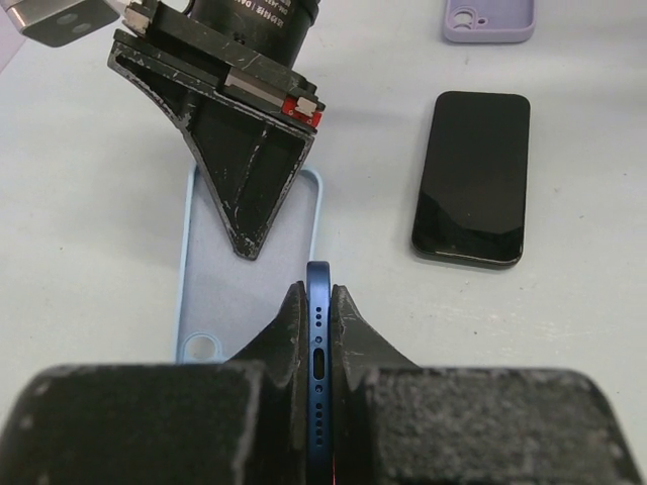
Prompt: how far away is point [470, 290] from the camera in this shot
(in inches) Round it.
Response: 10 in

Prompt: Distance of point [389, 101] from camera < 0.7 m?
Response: yes

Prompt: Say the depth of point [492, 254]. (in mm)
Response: 260 mm

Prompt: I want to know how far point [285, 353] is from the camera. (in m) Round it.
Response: 0.09 m

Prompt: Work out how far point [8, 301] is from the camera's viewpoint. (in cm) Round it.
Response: 33 cm

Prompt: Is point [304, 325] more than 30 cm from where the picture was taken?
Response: no

